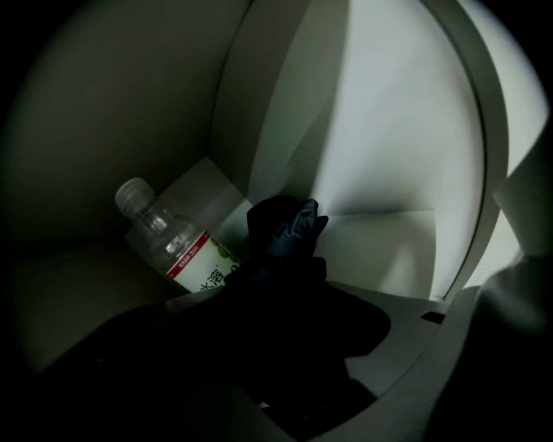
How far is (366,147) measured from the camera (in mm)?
84

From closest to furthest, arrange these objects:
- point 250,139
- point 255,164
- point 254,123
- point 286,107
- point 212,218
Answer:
point 286,107 → point 254,123 → point 250,139 → point 255,164 → point 212,218

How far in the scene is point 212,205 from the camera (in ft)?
0.933

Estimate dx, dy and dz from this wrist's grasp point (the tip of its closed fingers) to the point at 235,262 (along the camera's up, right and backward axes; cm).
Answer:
(0.9, -5.2, -2.0)

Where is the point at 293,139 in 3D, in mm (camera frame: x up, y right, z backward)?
(85, 16, -122)

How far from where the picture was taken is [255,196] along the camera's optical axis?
0.280 meters

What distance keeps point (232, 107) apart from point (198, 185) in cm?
19.6

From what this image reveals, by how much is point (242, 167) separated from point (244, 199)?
10.6cm

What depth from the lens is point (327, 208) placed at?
6.70 inches

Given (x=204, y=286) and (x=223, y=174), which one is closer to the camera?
(x=204, y=286)

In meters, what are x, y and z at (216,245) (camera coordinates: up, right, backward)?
(-0.026, -0.063, -0.127)

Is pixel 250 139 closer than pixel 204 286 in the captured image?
No

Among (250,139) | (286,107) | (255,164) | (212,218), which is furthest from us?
(212,218)

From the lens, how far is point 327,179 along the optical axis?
135 millimetres

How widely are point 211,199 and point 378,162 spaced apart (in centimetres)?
30.8

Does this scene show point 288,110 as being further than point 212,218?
No

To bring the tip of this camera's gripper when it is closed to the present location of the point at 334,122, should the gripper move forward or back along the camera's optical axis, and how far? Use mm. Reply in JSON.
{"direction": "back", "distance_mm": 26}

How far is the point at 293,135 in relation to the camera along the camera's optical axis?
11.8 cm

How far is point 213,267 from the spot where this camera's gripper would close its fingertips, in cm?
6.8

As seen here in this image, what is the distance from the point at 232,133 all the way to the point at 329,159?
0.485 feet

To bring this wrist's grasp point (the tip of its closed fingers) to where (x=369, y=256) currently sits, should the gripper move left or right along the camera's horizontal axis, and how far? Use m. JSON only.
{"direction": "right", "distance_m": 0.077}

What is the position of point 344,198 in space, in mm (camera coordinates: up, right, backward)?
(25, 77, -140)

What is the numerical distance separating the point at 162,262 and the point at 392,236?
0.217 m

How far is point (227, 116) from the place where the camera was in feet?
0.478

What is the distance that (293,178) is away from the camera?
0.549ft

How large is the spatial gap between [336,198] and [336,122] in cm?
8.6

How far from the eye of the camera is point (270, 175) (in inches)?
7.63
